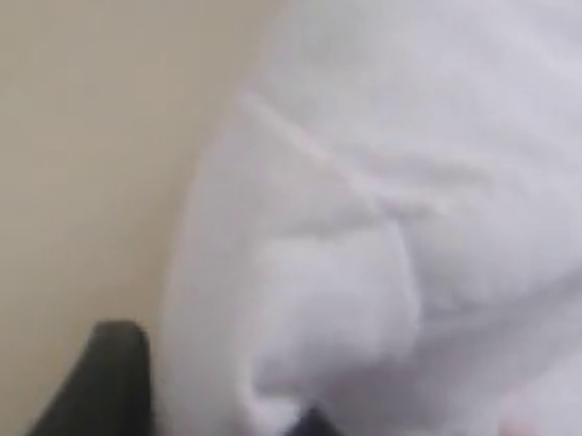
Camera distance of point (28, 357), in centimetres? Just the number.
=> 24.0
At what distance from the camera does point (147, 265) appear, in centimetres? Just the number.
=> 24.3
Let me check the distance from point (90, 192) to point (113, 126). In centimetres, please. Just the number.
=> 1.9
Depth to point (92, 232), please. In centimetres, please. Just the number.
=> 24.8
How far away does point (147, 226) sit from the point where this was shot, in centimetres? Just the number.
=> 24.7
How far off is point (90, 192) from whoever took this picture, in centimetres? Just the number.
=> 25.2
